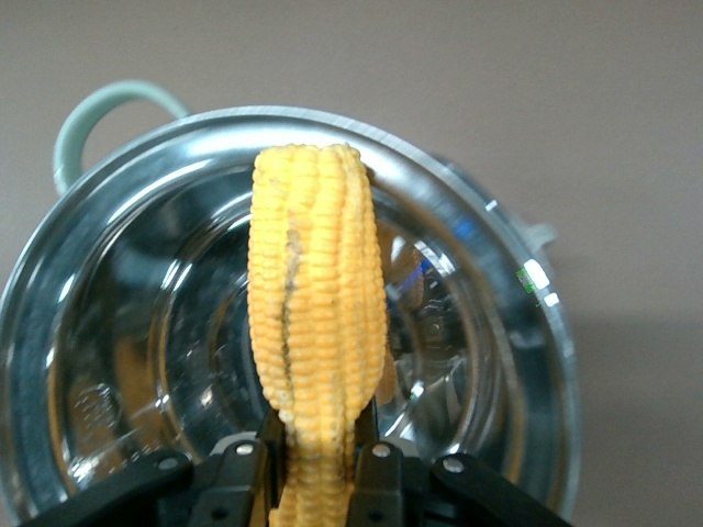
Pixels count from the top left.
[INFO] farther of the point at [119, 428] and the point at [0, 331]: the point at [119, 428]
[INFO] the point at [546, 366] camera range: 14.9 centimeters
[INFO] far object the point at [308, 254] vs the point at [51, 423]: the point at [51, 423]
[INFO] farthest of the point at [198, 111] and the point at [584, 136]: the point at [198, 111]
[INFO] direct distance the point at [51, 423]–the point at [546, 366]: 21.4 centimeters
